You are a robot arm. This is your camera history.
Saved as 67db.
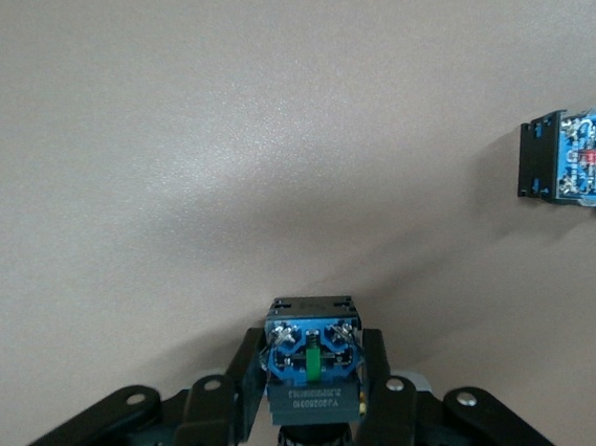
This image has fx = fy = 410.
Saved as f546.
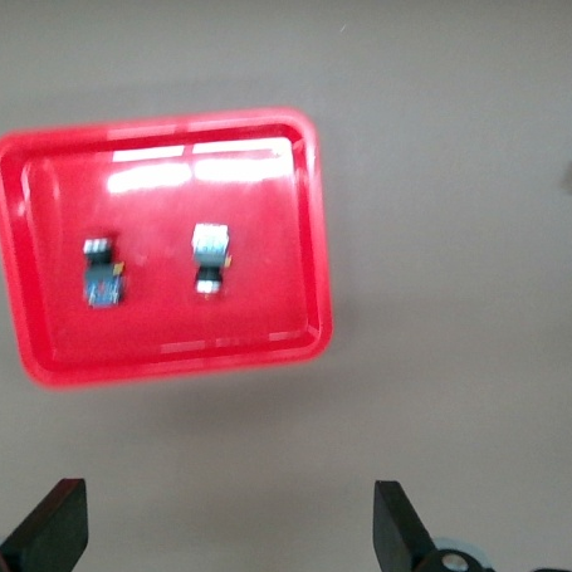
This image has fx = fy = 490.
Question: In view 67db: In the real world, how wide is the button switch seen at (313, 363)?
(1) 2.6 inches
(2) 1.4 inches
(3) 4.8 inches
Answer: 2

